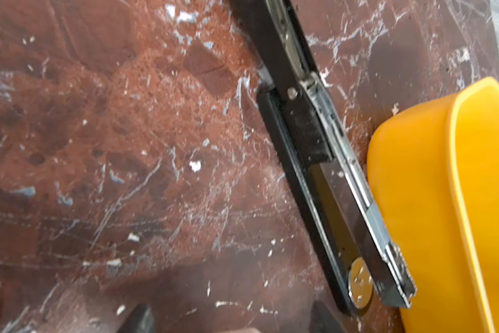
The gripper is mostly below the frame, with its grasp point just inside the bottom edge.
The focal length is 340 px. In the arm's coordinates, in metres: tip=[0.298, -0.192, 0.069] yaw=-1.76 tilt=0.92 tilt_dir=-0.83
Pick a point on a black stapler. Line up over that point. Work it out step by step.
Black stapler: at (336, 169)
Where the gripper would land: (134, 287)
Offset right in the image ≈ 0.102 m
Offset up in the image ≈ 0.049 m
Image right, in the arm's axes = (cos(yaw), sin(yaw)) = (cos(-1.76), sin(-1.76)) = (-0.188, -0.982)
Image up, in the arm's axes = (-sin(yaw), cos(yaw)) = (0.982, -0.188)
Move = offset right · image right + offset up · image up = 0.102 · (-0.188, -0.982) + 0.049 · (0.982, -0.188) = (0.029, -0.109) m
Target = tip + move = (0.298, -0.192) + (0.029, -0.109) = (0.327, -0.301) m
Length of the move = √(0.029² + (-0.109)²) = 0.113 m
Already lined up (within 0.02 m)? 0.113 ≥ 0.02, so no
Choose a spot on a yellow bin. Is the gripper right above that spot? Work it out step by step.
Yellow bin: at (448, 183)
Where the gripper would land: (134, 287)
Offset right in the image ≈ 0.166 m
Offset up in the image ≈ 0.042 m
Image right, in the arm's axes = (cos(yaw), sin(yaw)) = (cos(-1.76), sin(-1.76)) = (-0.188, -0.982)
Image up, in the arm's axes = (-sin(yaw), cos(yaw)) = (0.982, -0.188)
Move = offset right · image right + offset up · image up = 0.166 · (-0.188, -0.982) + 0.042 · (0.982, -0.188) = (0.010, -0.171) m
Target = tip + move = (0.298, -0.192) + (0.010, -0.171) = (0.308, -0.363) m
Length of the move = √(0.010² + (-0.171)²) = 0.171 m
Lined up (within 0.02 m)? 0.171 ≥ 0.02, so no
